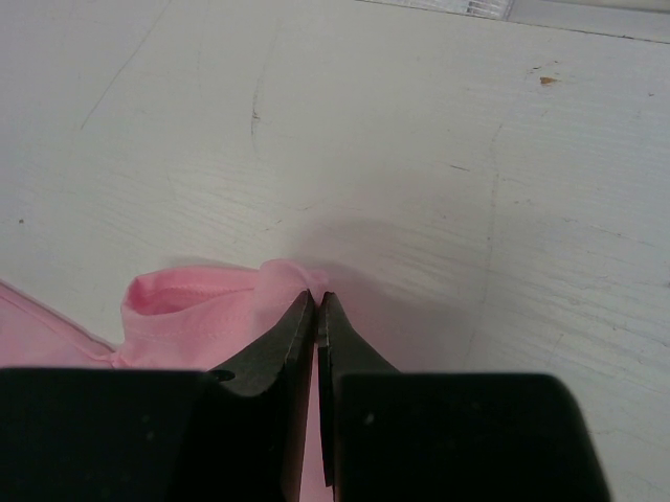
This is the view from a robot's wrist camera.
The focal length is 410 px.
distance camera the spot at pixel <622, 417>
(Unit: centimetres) 14.7 centimetres.
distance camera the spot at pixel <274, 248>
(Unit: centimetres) 19.7 centimetres.
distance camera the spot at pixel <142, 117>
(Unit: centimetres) 22.9 centimetres.
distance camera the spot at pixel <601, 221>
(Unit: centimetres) 15.3 centimetres.
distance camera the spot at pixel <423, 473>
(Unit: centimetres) 3.0 centimetres.
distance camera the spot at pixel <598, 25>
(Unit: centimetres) 16.1 centimetres.
